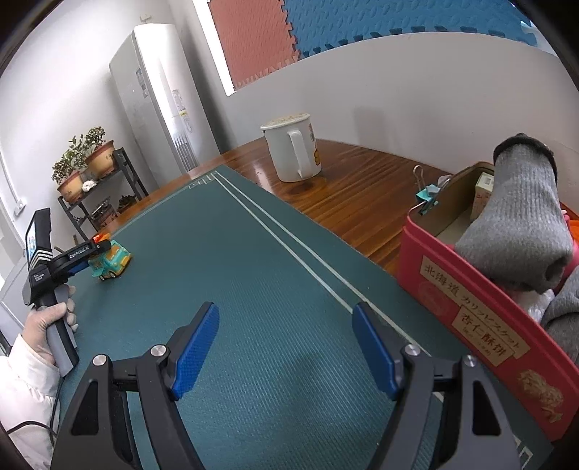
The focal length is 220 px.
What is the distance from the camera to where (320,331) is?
0.148m

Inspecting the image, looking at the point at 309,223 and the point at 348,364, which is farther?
the point at 309,223

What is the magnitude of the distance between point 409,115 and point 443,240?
236 mm

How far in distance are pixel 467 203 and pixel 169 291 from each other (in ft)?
1.155

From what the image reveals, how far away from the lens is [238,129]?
1057 mm

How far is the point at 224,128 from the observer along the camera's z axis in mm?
1285

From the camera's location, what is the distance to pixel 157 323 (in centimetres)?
19.4

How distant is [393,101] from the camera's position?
0.281m

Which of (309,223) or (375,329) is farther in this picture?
(309,223)

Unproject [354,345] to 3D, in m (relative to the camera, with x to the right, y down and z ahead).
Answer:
(0.046, 0.065, 0.132)

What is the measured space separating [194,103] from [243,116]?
0.473 m

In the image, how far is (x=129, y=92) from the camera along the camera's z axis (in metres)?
0.876

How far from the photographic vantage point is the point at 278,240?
0.241 meters

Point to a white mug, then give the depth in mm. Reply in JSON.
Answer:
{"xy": [293, 148], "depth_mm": 305}

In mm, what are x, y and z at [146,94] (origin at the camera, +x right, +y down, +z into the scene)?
(-791, -871, 859)

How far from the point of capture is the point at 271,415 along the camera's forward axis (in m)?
0.109

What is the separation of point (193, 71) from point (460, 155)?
58.90 inches

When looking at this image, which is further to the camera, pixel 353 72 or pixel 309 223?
pixel 353 72
